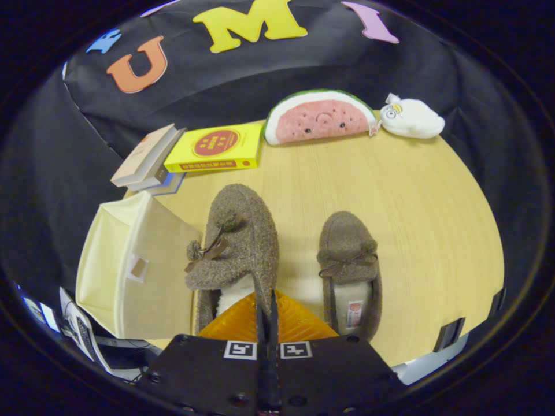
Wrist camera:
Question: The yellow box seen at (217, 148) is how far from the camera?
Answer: around 447 mm

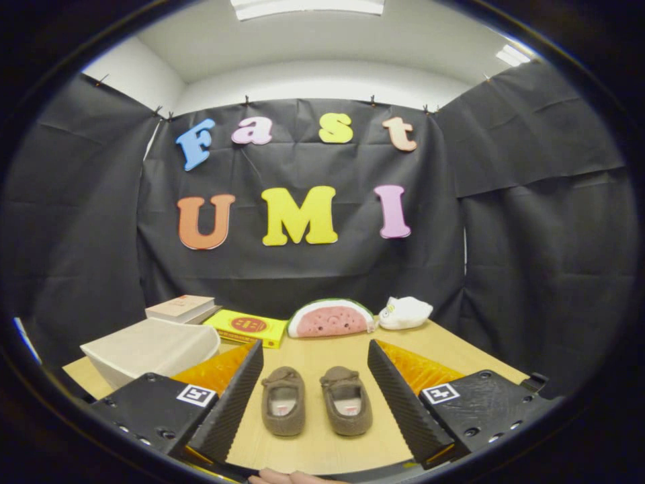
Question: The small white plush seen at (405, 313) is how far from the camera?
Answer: around 671 mm

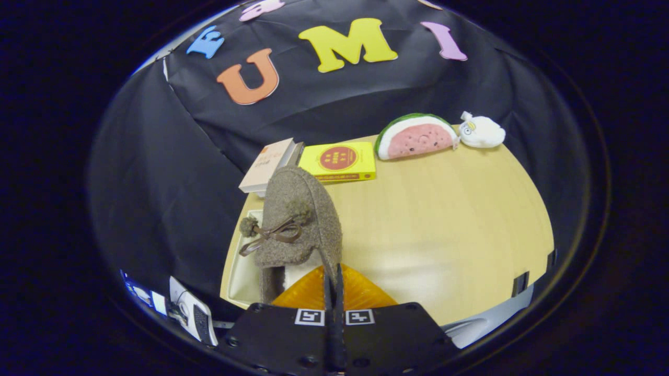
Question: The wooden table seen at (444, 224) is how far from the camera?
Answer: around 358 mm

